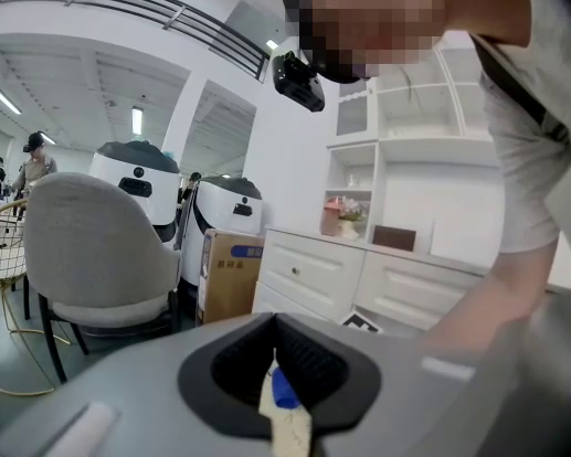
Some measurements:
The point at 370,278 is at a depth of 38 centimeters.
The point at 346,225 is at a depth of 82 centimeters.
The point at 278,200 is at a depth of 148 centimeters.
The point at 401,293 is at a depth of 33 centimeters.
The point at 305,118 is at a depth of 136 centimeters.
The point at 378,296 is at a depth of 37 centimeters.
